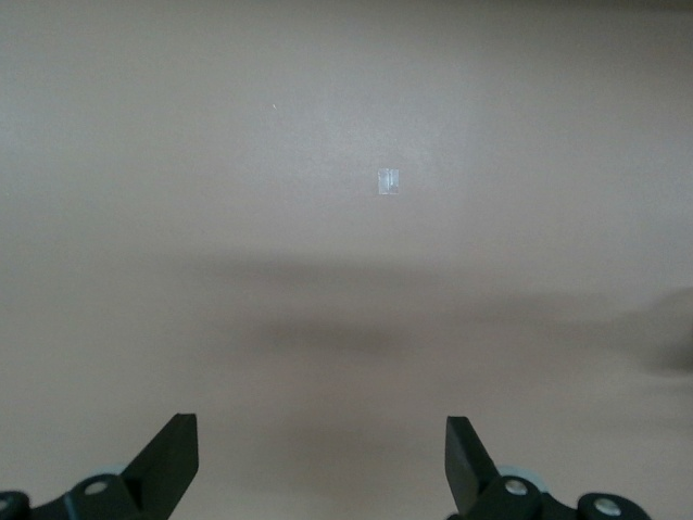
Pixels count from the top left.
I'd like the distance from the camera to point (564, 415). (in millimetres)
about 557 mm

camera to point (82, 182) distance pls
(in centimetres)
about 51.1 cm

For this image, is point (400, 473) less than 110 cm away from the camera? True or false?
true

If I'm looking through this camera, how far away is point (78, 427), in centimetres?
about 56.5 cm

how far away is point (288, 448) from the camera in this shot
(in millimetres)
about 568 mm

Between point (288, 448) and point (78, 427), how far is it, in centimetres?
about 28.5 cm

